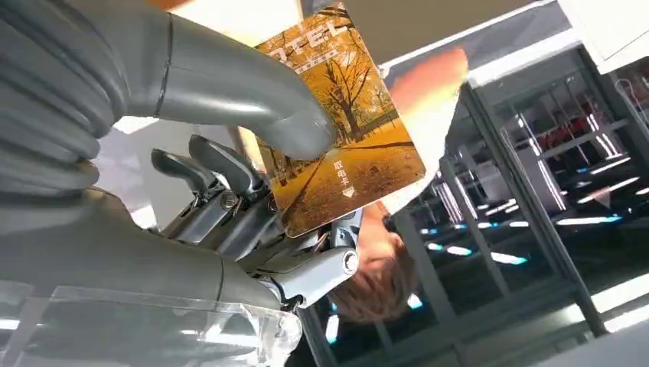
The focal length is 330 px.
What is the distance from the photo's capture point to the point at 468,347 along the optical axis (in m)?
3.030
